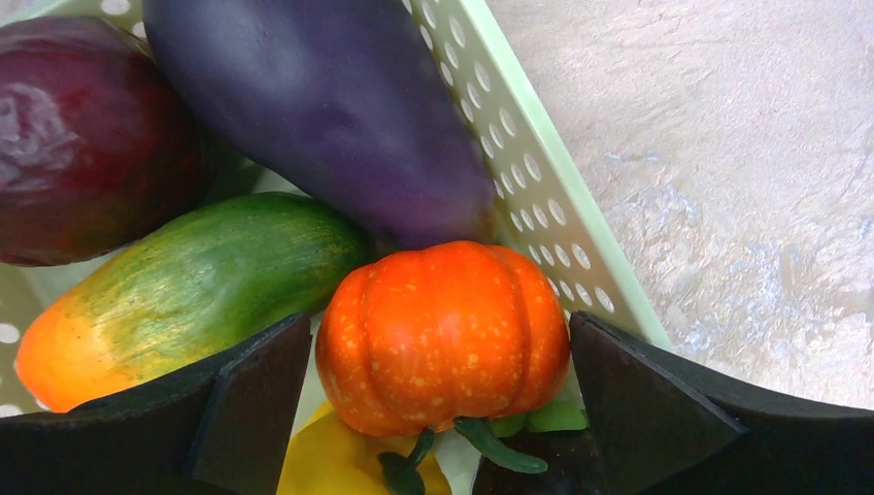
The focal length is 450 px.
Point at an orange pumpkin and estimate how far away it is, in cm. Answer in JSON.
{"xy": [444, 342], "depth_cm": 11.5}
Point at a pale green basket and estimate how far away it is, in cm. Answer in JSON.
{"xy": [553, 224], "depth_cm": 13.9}
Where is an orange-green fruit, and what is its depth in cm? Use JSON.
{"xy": [246, 262], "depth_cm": 14.4}
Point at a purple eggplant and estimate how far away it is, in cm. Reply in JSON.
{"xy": [307, 77], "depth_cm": 12.8}
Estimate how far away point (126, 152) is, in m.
0.134
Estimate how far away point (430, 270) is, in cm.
12.8
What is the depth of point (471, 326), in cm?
11.6
